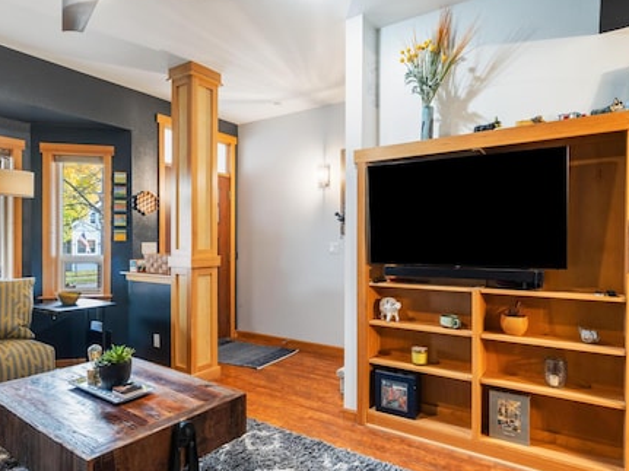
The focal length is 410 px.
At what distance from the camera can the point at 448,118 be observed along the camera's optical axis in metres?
2.78

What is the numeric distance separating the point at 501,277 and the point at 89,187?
410cm

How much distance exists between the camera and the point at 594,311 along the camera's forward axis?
225 cm

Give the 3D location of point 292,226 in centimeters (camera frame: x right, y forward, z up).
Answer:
(-25, 496, 10)

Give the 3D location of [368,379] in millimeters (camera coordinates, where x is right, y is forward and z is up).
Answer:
(380, 2807, -1002)

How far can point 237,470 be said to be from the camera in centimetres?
223

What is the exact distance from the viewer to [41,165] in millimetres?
4239

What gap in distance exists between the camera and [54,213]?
4.32m

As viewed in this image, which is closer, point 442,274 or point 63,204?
point 442,274

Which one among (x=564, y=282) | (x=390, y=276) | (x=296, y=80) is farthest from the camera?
(x=296, y=80)

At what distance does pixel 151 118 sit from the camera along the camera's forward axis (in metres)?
4.58

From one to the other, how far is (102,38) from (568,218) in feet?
11.5

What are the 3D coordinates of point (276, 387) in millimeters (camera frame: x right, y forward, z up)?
(-318, 3546, -1315)

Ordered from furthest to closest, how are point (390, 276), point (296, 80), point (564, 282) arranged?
point (296, 80) > point (390, 276) > point (564, 282)

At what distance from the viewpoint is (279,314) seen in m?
5.02

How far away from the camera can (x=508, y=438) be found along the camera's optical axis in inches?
92.3

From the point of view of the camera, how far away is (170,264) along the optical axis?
387 cm

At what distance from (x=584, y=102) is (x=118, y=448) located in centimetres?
287

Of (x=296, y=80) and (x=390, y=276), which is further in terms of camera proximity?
(x=296, y=80)

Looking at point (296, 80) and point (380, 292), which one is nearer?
point (380, 292)

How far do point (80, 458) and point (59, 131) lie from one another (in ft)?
12.4

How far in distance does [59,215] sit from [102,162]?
69 centimetres

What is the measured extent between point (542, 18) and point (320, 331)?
3511mm
